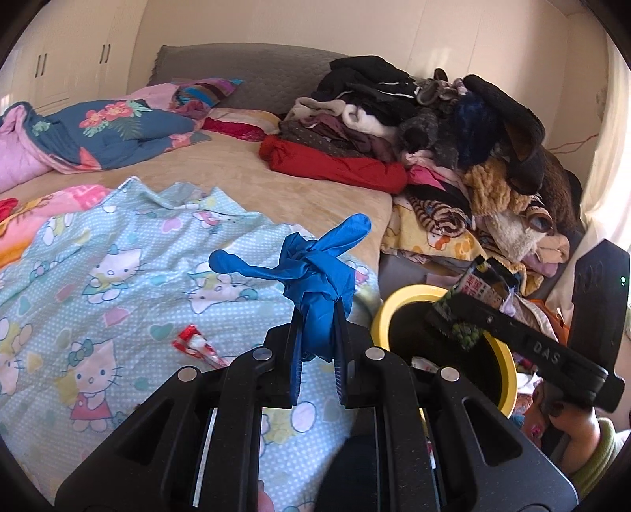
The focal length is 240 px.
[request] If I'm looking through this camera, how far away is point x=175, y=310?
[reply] It's 0.250 m away.
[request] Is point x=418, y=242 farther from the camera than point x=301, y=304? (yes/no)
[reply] Yes.
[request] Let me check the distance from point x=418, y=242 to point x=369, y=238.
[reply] 0.374 m or so.
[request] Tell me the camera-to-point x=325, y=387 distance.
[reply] Depth: 0.238 m.
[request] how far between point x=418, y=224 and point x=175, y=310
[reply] 0.815 m
